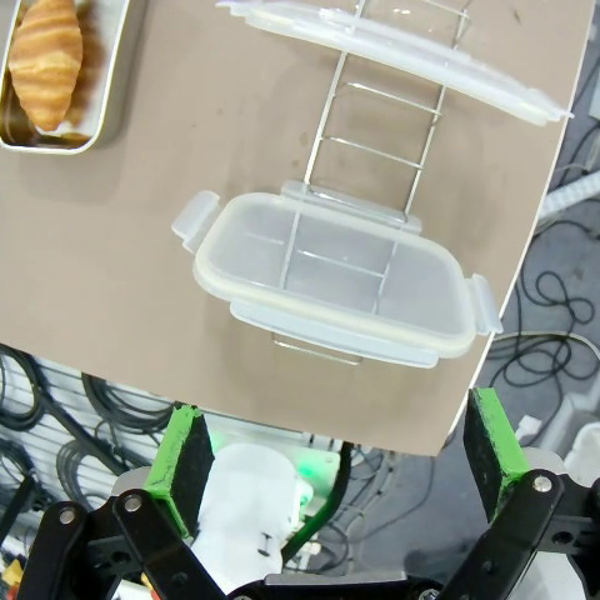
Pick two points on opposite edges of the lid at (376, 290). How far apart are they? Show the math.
Actual size ~ 22.9 cm
Edge pixels: (174, 228), (499, 329)
Size in pixels = sqrt((499 - 174)**2 + (329 - 228)**2) = 340 px
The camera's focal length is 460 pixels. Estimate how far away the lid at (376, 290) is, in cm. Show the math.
Distance = focal length * actual size / size in pixels = 460 * 22.9 / 340 = 31.0 cm
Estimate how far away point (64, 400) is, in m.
0.608
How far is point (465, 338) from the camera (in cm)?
27.5
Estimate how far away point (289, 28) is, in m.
0.201
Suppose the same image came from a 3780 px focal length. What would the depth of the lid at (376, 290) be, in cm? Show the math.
Distance = focal length * actual size / size in pixels = 3780 * 22.9 / 340 = 254.6 cm
